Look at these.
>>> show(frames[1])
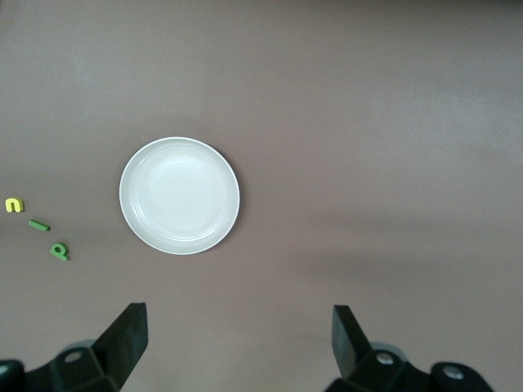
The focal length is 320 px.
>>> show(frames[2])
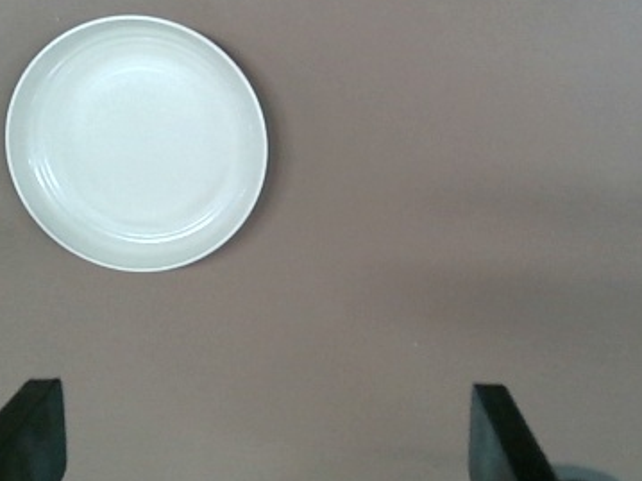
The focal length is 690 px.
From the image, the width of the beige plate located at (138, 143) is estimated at 0.200 m.
